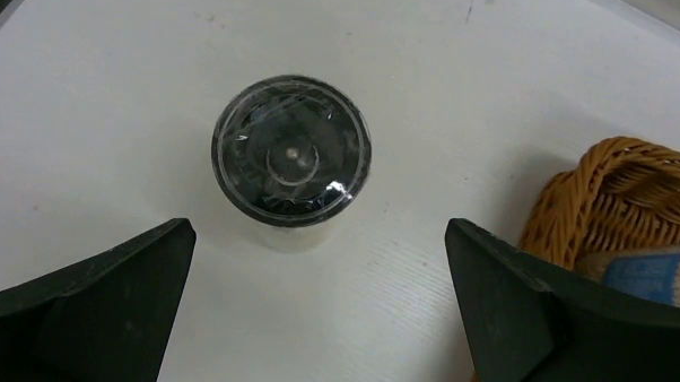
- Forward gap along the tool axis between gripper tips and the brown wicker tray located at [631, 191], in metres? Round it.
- ~0.10m.
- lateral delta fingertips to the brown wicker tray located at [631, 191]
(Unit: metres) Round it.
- Right by 0.21m.
